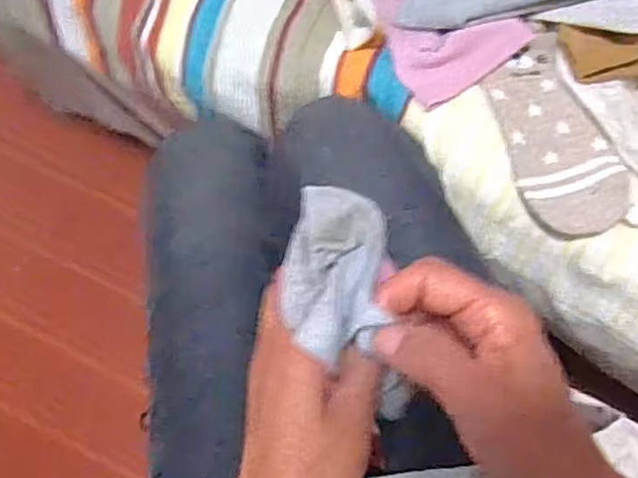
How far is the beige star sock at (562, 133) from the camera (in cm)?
46.7
